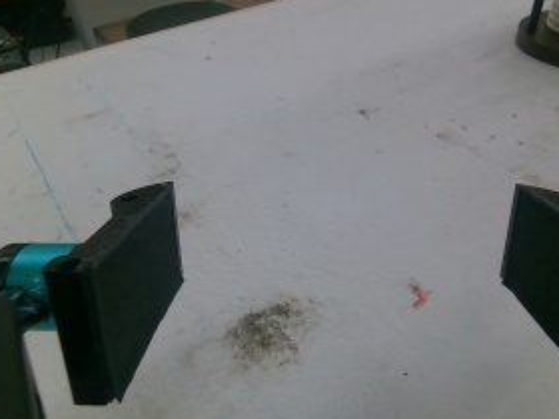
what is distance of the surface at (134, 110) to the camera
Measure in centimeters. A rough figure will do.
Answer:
About 28cm
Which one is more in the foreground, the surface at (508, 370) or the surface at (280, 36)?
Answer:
The surface at (508, 370)
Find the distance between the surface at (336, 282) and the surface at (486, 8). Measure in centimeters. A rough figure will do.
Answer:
About 37cm
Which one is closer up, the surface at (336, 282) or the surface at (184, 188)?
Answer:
The surface at (336, 282)
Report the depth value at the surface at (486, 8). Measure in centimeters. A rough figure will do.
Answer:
About 39cm
